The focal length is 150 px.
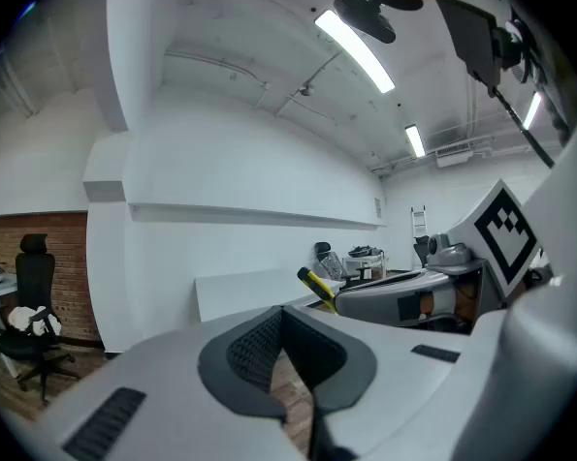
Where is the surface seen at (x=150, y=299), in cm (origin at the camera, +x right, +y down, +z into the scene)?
(-133.3, 67.1, 99.9)

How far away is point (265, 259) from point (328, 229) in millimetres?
1307

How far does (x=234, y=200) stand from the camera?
58.78 inches

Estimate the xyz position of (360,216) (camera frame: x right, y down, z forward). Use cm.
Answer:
(157.3, -31.4, 304.6)

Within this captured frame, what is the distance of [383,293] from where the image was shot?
0.103m

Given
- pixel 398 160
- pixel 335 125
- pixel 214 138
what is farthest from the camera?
pixel 398 160

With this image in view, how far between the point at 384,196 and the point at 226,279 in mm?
4953

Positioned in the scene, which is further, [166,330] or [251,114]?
[251,114]

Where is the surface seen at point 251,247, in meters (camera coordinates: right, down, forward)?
(-0.440, 0.203, 1.701)

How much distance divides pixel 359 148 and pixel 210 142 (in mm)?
3097

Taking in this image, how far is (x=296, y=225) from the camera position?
7.014 ft

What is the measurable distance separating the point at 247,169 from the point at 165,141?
96.4 centimetres

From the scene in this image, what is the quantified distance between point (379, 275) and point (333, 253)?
1182 millimetres

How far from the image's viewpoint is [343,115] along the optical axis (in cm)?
212.5

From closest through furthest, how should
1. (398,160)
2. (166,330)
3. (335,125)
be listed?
(166,330) < (335,125) < (398,160)

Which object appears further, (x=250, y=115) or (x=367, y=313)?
(x=250, y=115)

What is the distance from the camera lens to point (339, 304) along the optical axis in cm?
13.0

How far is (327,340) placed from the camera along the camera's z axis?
6.3 cm

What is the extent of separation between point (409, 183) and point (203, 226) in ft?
16.876

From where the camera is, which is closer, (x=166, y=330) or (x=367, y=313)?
(x=367, y=313)

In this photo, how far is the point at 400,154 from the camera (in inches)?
121.44

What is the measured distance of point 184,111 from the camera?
1.198 metres

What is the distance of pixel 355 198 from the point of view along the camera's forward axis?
302.4 centimetres
